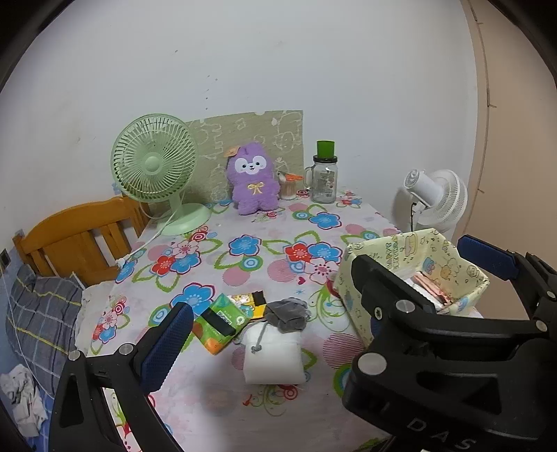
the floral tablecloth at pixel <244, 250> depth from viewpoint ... 46 cm
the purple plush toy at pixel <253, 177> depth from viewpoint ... 57 cm
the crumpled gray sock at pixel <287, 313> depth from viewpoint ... 26 cm
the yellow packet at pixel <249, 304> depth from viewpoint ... 31 cm
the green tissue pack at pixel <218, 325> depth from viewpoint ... 26 cm
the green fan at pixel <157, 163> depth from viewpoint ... 39 cm
